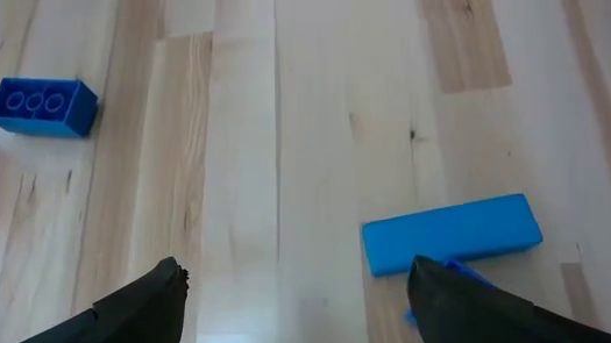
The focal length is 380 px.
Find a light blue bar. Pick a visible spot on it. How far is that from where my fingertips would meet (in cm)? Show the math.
Where the fingertips would meet: pixel (296, 278), depth ~ 11.0 cm
Light blue bar: pixel (453, 236), depth ~ 17.4 cm
Forward = object depth - fingertip depth = 17.4 - 11.0 = 6.4 cm
Right of the fingertips ~ 7.9 cm
Down from the fingertips ~ -0.8 cm
Distance = sqrt(forward**2 + right**2 + down**2) = sqrt(6.4**2 + 7.9**2 + (-0.8)**2) = 10.2 cm
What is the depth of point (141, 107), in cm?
25.4
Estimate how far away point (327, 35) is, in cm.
24.3
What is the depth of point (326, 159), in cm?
21.5
